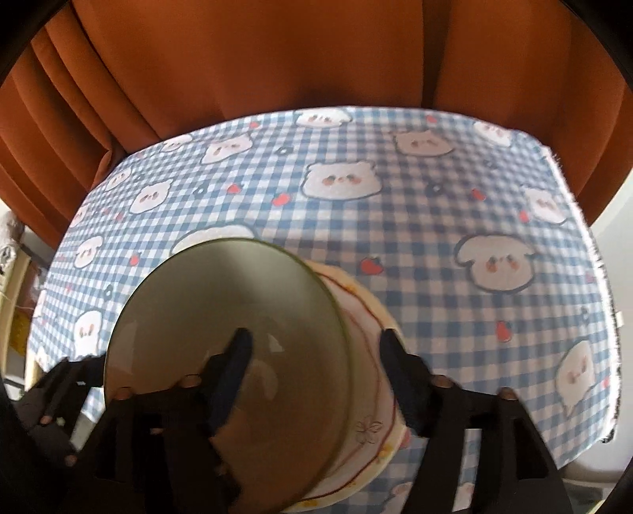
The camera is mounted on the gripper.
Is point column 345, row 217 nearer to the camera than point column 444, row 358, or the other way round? Point column 444, row 358, I think.
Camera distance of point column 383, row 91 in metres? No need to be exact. I'd say 0.34 metres.
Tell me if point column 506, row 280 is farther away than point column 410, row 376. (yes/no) yes
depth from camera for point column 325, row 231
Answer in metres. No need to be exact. Estimated at 0.26 metres.
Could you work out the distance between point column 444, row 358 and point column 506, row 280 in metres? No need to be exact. Straight line: 0.12 metres.
